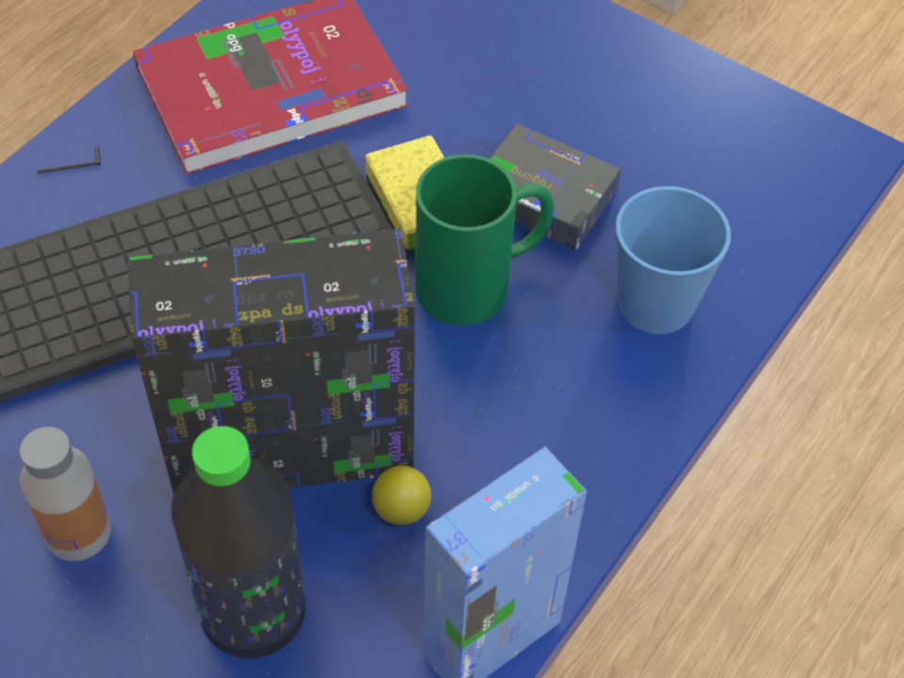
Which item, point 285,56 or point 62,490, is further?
point 285,56

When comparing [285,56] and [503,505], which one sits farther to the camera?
[285,56]

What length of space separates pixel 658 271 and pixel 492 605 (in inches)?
11.49

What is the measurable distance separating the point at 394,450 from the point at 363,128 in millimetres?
334

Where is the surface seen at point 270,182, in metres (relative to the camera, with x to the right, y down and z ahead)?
(-0.143, -0.124, 1.142)

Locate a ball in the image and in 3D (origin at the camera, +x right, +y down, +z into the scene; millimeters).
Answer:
(401, 495), at (-33, 104, 959)

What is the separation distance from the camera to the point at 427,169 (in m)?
1.028

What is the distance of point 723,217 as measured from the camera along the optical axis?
1.039m

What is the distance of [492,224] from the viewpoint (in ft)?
3.280

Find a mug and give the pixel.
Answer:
[470,256]

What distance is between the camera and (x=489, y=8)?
1289 millimetres

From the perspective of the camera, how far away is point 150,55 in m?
1.218

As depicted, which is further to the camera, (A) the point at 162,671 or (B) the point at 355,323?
(A) the point at 162,671

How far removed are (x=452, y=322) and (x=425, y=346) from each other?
0.029m

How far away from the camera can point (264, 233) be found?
3.649ft

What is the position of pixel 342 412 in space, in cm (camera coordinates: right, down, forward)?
(-7.1, 4.8, 93.4)

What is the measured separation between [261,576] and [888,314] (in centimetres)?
127.8

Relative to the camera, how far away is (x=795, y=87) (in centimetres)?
214.8

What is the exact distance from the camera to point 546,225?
1.080 meters
